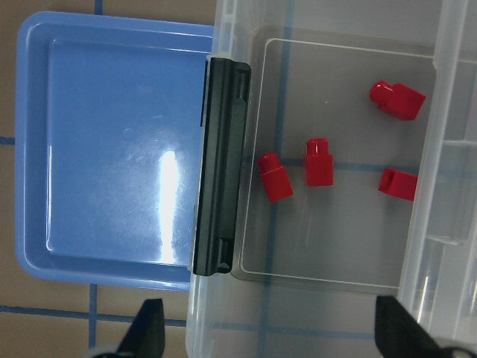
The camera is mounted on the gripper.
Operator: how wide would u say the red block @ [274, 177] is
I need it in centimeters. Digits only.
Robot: 3.1
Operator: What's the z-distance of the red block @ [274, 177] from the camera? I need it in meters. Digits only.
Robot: 0.417
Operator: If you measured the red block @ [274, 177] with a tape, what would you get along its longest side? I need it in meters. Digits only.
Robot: 0.058
